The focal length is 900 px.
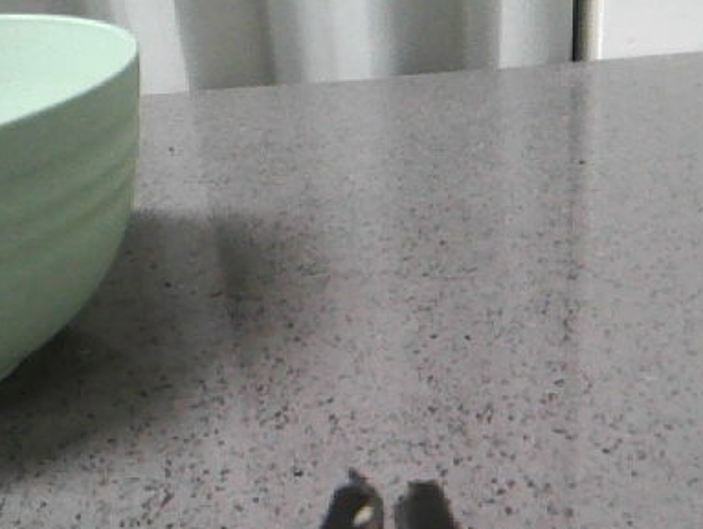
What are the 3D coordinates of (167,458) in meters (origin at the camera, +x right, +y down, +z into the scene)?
(-0.052, 0.055, 0.254)

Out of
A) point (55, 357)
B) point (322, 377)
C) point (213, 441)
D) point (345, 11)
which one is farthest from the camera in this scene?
point (345, 11)

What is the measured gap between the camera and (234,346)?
0.308 m

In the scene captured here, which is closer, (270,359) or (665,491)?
(665,491)

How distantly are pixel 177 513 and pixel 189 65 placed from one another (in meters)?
0.459

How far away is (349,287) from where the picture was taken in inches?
13.46

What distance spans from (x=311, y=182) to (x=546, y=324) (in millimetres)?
179

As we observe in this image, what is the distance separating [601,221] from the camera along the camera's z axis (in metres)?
0.378

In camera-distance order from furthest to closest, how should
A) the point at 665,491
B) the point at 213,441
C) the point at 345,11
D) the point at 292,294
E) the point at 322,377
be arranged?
the point at 345,11, the point at 292,294, the point at 322,377, the point at 213,441, the point at 665,491

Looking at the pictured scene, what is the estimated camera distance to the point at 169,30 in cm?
63.0

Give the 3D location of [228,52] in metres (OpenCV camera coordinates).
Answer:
(-0.087, -0.150, 0.648)

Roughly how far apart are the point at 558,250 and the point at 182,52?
37.0 cm

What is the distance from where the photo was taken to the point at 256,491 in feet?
0.779

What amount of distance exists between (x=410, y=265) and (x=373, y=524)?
256mm

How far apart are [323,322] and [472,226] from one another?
0.317 feet

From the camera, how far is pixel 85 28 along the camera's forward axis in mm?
332

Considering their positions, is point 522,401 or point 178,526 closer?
point 178,526

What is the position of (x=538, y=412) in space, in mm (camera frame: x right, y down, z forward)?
(54, 43, 258)

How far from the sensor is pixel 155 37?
635mm

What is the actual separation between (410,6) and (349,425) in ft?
1.406

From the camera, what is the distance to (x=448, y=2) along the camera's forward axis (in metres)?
0.633

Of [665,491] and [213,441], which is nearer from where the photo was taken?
[665,491]

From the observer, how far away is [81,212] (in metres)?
0.252
